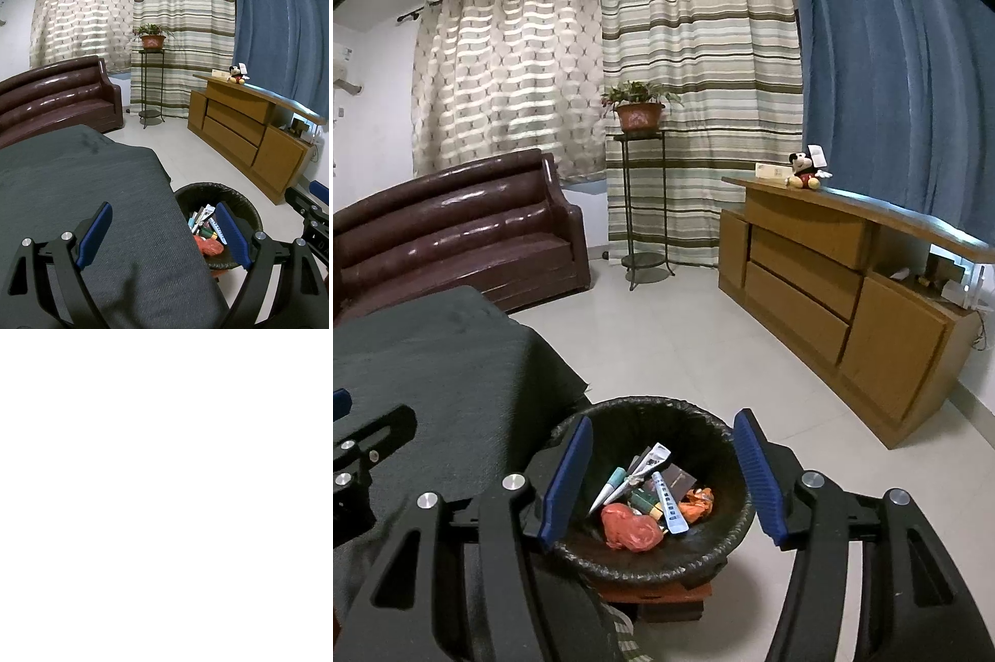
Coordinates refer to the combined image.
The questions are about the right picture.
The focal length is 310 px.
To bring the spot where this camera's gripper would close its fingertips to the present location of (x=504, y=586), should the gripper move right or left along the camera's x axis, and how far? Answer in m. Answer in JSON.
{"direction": "left", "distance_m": 0.031}

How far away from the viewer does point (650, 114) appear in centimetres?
136.6

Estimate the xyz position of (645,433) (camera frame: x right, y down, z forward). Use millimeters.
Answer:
(-23, 132, 385)

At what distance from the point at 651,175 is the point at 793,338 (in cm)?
131.7

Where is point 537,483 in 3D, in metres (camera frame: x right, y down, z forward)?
(-0.035, 0.042, 0.074)

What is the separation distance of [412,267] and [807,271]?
2.147 m

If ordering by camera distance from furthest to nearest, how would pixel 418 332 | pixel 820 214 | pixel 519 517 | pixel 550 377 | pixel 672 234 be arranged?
pixel 672 234, pixel 820 214, pixel 418 332, pixel 550 377, pixel 519 517

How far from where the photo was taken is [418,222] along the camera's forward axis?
1.450 m

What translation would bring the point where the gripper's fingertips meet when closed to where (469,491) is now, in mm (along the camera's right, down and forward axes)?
(-131, 65, 29)

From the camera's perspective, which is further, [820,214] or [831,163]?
[831,163]

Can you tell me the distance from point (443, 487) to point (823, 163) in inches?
55.82

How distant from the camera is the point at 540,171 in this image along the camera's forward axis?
71.88 inches

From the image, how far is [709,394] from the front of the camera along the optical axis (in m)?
1.058

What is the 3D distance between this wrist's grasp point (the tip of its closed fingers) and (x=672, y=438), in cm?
27.1

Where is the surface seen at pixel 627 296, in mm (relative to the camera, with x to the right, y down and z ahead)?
(-210, -194, 1738)

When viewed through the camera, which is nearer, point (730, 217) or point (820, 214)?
point (820, 214)

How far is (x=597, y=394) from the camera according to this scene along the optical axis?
1082 mm

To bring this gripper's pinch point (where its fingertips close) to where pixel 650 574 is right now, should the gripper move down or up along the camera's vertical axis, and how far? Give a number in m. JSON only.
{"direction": "down", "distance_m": 0.149}

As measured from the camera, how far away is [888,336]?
70.9 cm

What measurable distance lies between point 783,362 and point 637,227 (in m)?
1.318

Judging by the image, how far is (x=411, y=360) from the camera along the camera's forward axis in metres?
0.291

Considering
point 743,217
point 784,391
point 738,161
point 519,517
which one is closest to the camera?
point 519,517

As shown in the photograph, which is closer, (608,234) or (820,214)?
(820,214)

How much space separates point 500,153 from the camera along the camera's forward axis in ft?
5.505

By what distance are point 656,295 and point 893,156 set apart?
1.420 metres

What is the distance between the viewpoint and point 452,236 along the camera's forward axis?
157.5 cm

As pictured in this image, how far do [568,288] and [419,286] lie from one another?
0.884 metres
